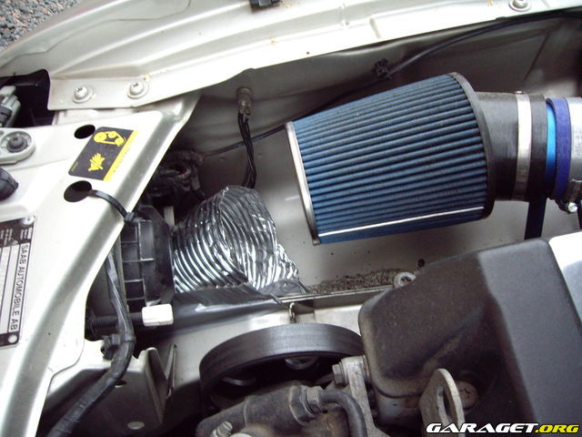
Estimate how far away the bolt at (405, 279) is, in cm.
58.5
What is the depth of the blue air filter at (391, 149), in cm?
56.8
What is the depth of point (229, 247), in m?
0.58
